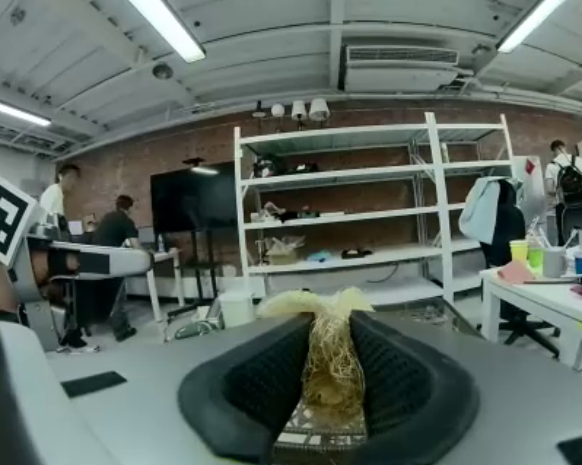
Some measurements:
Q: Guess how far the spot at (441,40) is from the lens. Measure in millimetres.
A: 1516 mm.
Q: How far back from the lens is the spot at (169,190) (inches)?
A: 98.4 in.
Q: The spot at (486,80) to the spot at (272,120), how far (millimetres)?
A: 3284 mm.
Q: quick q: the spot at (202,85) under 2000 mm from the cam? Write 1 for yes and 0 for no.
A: 0
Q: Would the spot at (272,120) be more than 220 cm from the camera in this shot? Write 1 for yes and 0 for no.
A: 1
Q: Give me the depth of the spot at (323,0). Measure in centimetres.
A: 128.6 cm.
